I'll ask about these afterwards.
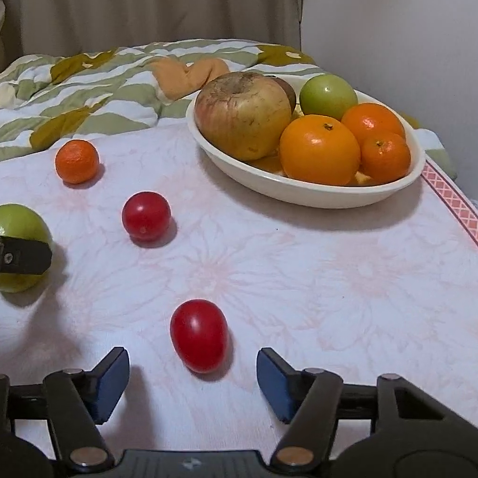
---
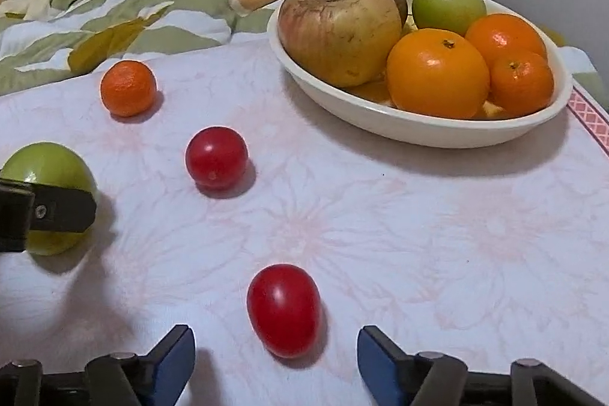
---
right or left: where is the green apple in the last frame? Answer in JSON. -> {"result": "right"}
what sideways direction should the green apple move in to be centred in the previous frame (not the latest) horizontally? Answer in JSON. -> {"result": "left"}
